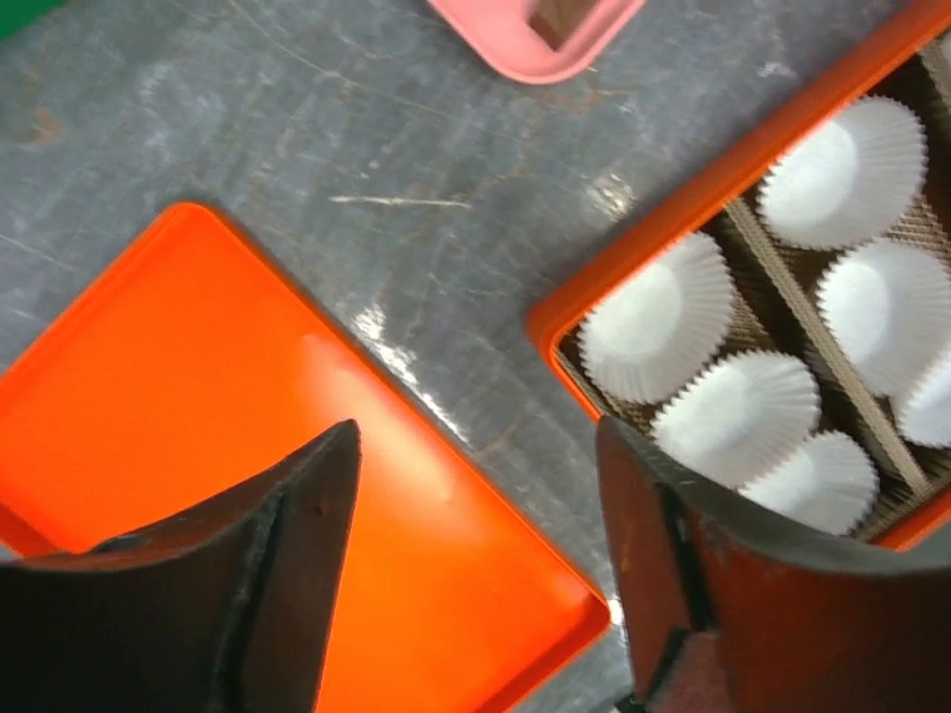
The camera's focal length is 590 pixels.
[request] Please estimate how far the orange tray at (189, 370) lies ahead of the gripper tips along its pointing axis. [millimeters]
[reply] 104 mm
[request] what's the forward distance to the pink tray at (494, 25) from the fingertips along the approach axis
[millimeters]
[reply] 212 mm
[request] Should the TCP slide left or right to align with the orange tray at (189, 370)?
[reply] Left
